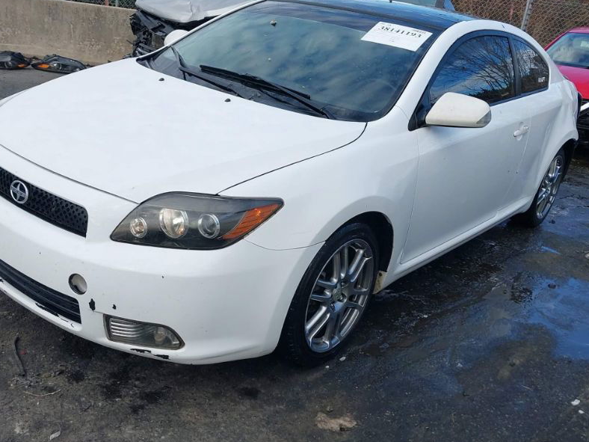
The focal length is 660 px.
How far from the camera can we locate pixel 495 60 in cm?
421

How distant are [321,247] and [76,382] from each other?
1.19 meters

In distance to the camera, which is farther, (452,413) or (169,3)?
(169,3)

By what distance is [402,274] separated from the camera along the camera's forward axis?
3.59 metres

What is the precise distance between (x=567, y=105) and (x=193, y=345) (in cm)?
392

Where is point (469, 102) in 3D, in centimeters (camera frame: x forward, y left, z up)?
(331, -88, 60)

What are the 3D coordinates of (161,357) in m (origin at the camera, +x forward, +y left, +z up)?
(2.61, 0.52, -0.54)

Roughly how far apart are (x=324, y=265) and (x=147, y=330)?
77 centimetres

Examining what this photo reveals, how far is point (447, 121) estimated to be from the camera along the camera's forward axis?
327cm

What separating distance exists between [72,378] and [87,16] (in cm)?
846

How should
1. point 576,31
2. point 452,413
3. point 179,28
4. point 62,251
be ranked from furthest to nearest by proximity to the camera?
1. point 576,31
2. point 179,28
3. point 452,413
4. point 62,251

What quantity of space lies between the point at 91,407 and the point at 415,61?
2.32 m

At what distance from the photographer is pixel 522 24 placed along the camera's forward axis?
1323cm

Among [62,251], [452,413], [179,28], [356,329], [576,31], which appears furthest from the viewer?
[576,31]

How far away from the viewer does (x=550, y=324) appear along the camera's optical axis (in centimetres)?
392

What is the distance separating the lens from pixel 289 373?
309cm

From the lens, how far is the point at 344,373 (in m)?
3.15

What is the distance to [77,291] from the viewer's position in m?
2.54

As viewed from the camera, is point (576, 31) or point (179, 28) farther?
point (576, 31)

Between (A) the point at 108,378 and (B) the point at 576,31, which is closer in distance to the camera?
(A) the point at 108,378

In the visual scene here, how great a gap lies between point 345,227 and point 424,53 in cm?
124

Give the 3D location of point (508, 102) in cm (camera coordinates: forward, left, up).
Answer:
(424, -138, 76)

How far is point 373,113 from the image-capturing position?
323 centimetres
